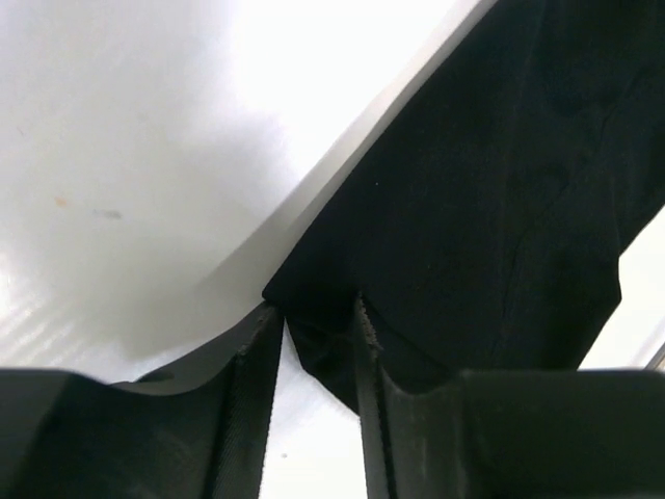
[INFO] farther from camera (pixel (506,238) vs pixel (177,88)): pixel (506,238)
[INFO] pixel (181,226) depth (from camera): 4.9 inches
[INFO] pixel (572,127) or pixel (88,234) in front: pixel (88,234)
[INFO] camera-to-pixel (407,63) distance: 5.7 inches
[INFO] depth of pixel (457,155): 6.3 inches
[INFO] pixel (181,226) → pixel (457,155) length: 4.2 inches
